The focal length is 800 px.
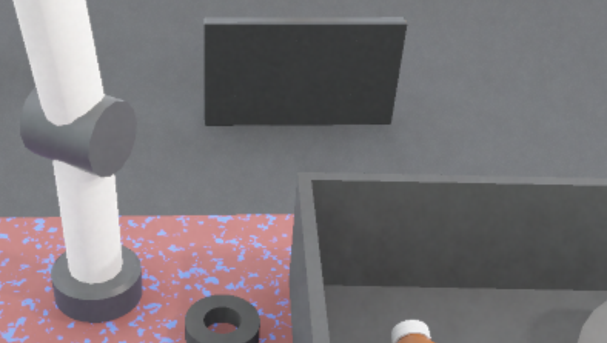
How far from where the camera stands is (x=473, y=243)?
714mm

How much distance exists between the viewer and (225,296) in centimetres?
68.7

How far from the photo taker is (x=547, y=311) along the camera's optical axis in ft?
2.380

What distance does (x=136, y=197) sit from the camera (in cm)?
200.7

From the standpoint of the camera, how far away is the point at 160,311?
69.1 centimetres

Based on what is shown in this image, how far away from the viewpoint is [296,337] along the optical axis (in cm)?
63.7

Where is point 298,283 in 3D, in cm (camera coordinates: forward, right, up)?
(63.6, -0.4, -9.0)

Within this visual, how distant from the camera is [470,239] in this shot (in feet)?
2.333

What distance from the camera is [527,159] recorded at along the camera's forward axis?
228.0cm

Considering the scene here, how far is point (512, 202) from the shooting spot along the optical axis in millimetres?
691
